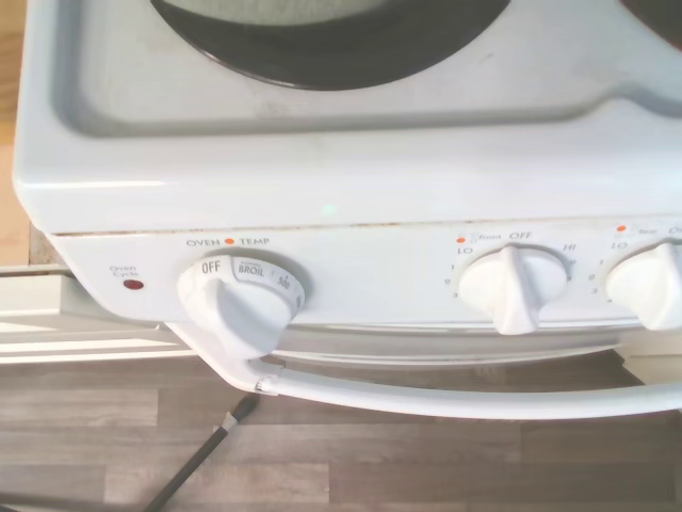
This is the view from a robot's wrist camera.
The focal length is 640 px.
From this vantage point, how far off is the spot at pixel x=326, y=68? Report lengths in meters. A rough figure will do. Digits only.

0.27

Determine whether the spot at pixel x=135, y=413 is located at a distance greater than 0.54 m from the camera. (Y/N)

Y

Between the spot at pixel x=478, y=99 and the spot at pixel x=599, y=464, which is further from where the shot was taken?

spot at pixel x=599, y=464

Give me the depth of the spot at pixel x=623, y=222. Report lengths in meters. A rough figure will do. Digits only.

0.28

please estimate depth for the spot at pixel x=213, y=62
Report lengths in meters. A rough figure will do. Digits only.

0.28

